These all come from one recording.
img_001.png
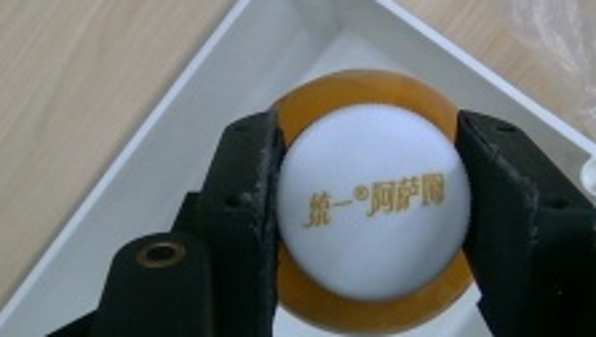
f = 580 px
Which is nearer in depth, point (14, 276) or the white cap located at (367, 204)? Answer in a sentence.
For point (14, 276) versus the white cap located at (367, 204), closer to the camera is the white cap located at (367, 204).

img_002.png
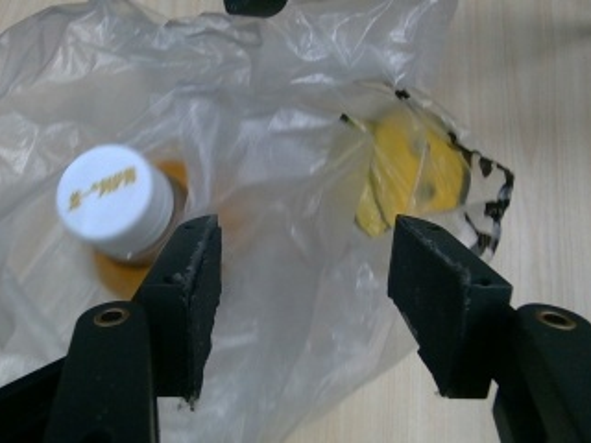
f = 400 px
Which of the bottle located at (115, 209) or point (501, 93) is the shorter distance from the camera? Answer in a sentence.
Between the bottle located at (115, 209) and point (501, 93), the one more in the foreground is the bottle located at (115, 209).

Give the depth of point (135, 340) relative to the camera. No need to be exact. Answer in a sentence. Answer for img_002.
The camera sees point (135, 340) at a depth of 6 cm.

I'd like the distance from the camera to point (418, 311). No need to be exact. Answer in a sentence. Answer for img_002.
The range from the camera to point (418, 311) is 9 cm.

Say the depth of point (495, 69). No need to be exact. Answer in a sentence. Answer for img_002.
The camera is separated from point (495, 69) by 31 cm.

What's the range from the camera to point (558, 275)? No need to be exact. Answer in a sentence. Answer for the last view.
From where the picture was taken, point (558, 275) is about 26 cm away.

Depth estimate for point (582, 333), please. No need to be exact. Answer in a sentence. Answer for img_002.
The depth of point (582, 333) is 7 cm.

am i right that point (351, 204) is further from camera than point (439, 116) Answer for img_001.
no

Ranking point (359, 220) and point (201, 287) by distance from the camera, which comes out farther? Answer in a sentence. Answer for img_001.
Of point (359, 220) and point (201, 287), the one with the larger depth is point (359, 220).

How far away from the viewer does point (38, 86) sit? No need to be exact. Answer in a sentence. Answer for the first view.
The depth of point (38, 86) is 39 cm.

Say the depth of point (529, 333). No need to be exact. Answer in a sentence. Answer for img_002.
Point (529, 333) sits 7 cm from the camera.

